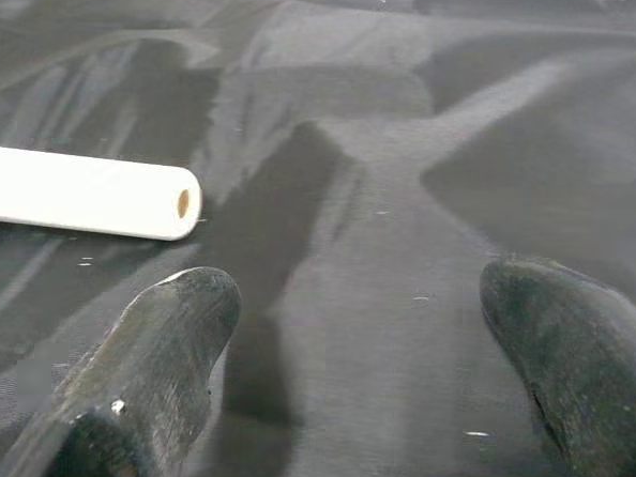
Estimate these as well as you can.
What's the range from the camera to the spot at column 285, row 325? Report lengths in cm. 11.6 cm.
In this image, which is closer: the spot at column 485, row 467 or the spot at column 159, row 362? The spot at column 159, row 362.
how far away is the spot at column 178, row 148 from the spot at column 485, row 467
Report lengths in cm. 13.9 cm.
How far does the spot at column 178, row 148 lie from the point of view of this shot? Report lengths in cm. 16.1 cm.
Give the depth of the spot at column 529, row 81 relative to the camera. Report lengths in cm. 15.0 cm.
how far away is the spot at column 267, row 156 from the camera in this shot
Report lengths in cm. 15.2 cm.
